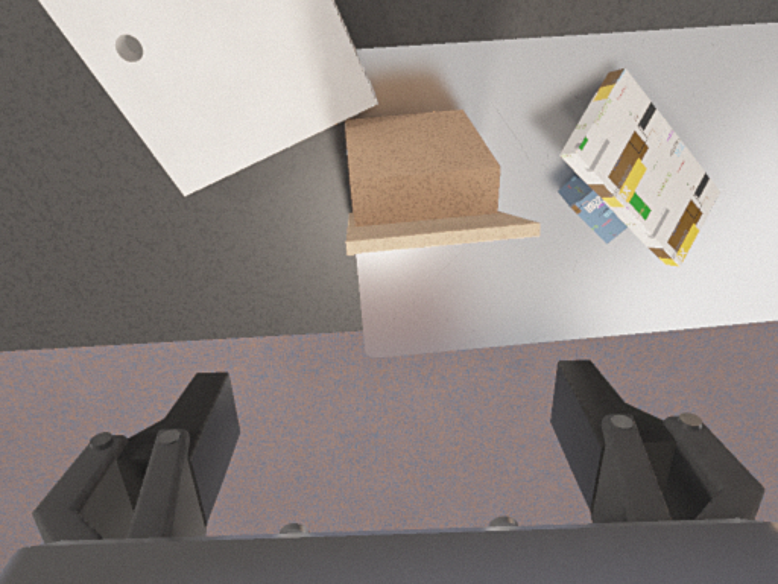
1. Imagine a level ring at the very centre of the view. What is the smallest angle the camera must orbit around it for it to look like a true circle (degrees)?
36
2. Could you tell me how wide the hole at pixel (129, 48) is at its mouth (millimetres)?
19
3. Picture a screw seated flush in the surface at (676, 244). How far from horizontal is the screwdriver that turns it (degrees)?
58
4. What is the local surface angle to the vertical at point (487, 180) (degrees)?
90
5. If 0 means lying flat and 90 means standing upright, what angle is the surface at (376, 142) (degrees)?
90
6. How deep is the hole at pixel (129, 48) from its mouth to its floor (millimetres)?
24
